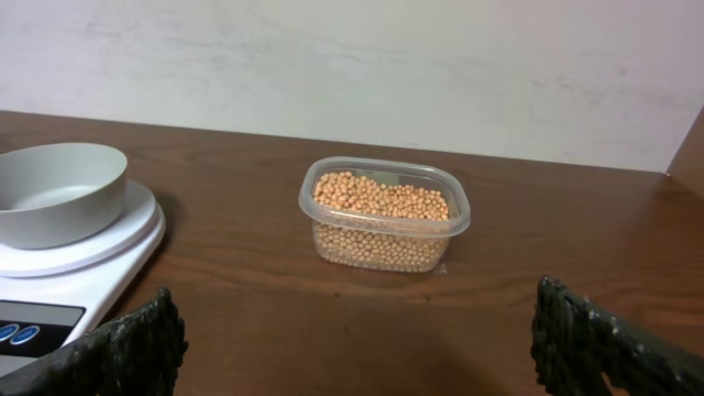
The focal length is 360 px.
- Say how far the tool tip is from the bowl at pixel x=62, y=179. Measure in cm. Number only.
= 38
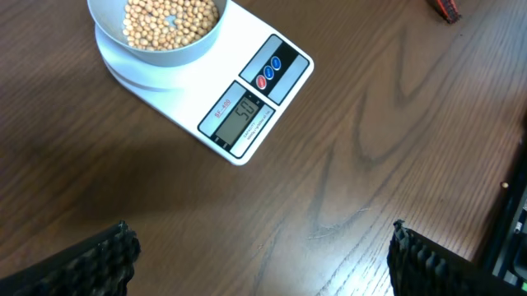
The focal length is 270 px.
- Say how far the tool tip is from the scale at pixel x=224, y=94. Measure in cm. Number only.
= 21
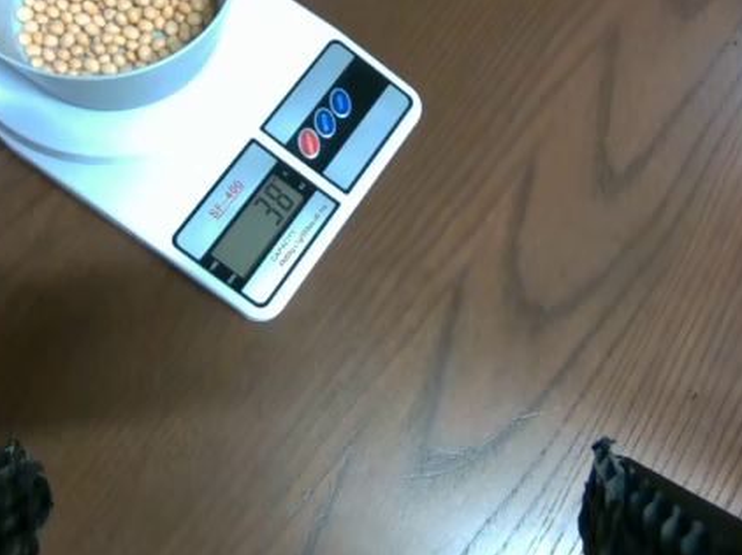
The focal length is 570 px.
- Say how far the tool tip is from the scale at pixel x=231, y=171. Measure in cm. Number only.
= 21
